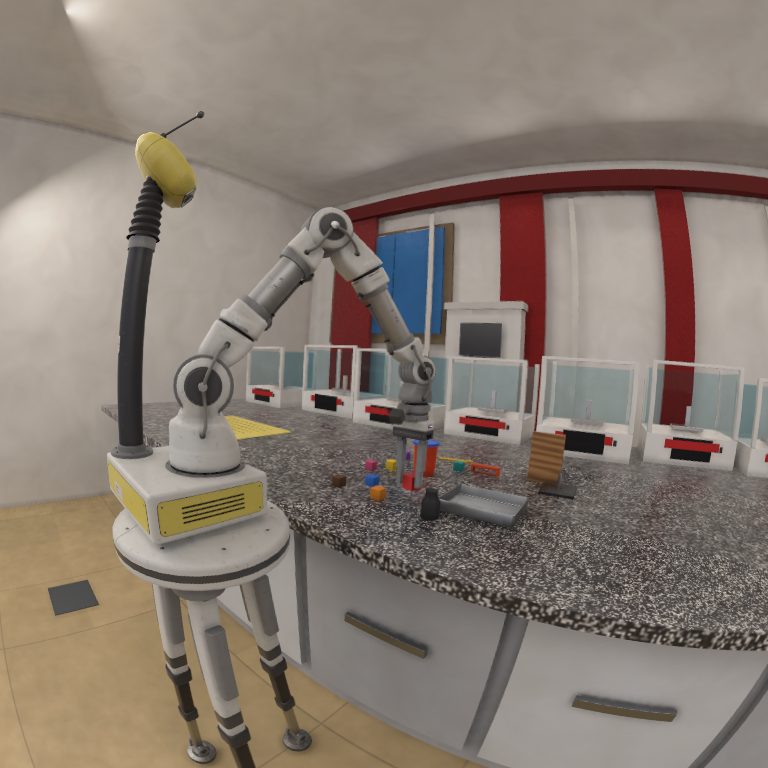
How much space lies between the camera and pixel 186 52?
4.605 feet

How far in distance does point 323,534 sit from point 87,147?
3.561m

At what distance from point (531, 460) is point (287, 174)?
358.1 centimetres

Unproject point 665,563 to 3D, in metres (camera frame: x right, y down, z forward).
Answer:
(0.612, 0.390, 0.569)

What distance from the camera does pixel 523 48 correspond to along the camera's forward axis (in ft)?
4.641

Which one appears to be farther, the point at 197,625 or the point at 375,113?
the point at 375,113

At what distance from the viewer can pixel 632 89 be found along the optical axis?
57.61 inches

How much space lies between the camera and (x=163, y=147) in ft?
1.656

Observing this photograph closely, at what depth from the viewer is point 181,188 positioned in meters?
0.561

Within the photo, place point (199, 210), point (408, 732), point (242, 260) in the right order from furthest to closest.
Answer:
point (242, 260), point (199, 210), point (408, 732)

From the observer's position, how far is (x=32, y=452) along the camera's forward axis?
193.8 centimetres

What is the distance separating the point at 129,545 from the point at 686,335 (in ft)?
10.433

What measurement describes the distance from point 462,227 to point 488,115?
120.5 cm

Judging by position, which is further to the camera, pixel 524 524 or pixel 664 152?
pixel 664 152

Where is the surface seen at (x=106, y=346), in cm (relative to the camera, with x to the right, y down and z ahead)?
(-233.2, -31.5, 247.5)

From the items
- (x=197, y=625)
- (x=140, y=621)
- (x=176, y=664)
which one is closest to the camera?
(x=197, y=625)

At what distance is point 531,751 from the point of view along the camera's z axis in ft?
1.867

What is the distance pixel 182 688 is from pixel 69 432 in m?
2.655

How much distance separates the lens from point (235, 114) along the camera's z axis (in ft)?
7.224

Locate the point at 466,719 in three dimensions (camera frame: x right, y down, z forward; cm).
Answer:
(22.3, 90.7, 68.6)

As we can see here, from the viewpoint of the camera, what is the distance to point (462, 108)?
214.3 centimetres

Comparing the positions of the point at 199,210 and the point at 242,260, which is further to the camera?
the point at 242,260

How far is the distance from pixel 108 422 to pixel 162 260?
1.520 m
